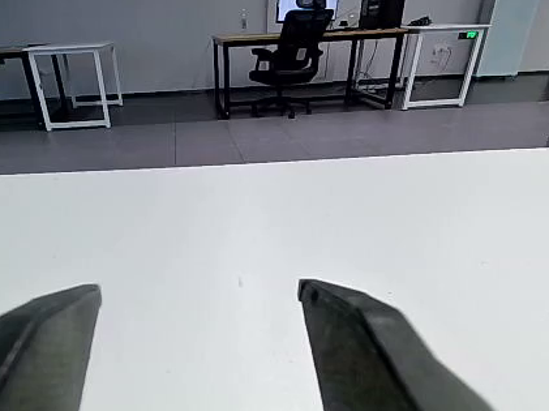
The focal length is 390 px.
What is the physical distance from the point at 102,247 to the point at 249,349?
12.9cm

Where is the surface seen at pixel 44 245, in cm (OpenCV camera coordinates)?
(-15.0, 2.6, 24.1)

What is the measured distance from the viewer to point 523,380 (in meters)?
0.170

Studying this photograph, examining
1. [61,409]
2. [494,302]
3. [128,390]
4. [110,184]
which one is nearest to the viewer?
[61,409]

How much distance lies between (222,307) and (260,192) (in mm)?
141

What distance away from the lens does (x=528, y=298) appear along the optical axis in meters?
0.219

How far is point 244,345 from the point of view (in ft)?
0.558

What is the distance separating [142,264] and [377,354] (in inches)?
7.38

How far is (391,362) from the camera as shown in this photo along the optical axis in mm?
62

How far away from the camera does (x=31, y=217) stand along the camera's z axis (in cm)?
27.1

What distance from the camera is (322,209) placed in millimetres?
295

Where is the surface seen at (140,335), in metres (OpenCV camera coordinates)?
(-0.062, 0.061, 0.174)

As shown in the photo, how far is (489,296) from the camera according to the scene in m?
0.218

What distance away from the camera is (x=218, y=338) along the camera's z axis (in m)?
0.173

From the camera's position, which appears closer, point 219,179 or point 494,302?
point 494,302

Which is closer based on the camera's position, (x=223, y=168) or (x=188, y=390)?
(x=188, y=390)

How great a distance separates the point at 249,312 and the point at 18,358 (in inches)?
5.45

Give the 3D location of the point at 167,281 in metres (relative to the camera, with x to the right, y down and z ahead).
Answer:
(-0.059, 0.042, 0.210)

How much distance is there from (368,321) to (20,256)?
23.8cm

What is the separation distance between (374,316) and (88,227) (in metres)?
0.241

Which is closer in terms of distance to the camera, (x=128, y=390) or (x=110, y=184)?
(x=128, y=390)

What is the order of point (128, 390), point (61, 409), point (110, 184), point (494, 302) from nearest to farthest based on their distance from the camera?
point (61, 409)
point (128, 390)
point (494, 302)
point (110, 184)

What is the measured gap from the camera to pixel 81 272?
218 mm
